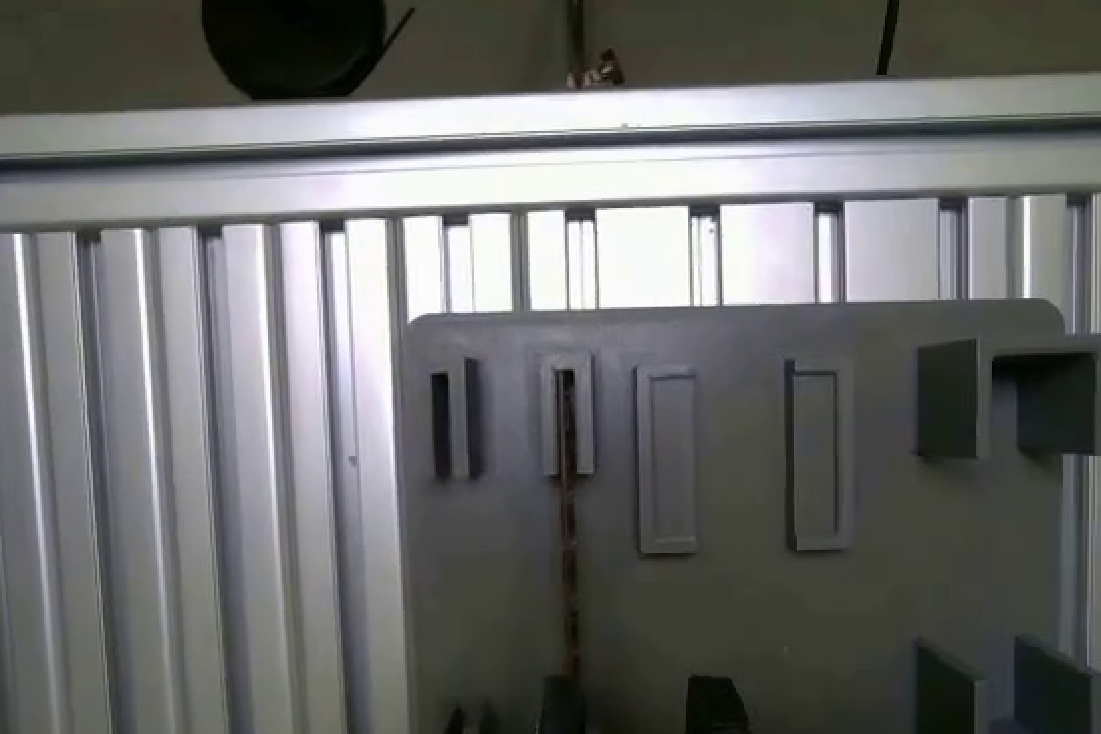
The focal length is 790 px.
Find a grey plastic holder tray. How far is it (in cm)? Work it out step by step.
Pixel: (822, 485)
Endpoints: (412, 617), (1058, 596)
Size in pixels = √((1058 − 412)² + (617 − 596)²) = 646 px
True size ≈ 20.4 cm
Depth = focal length × true size / size in pixels = 790 × 20.4 / 646 = 24.9 cm
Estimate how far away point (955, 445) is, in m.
0.218
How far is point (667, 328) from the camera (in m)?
0.238
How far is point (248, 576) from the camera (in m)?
0.256
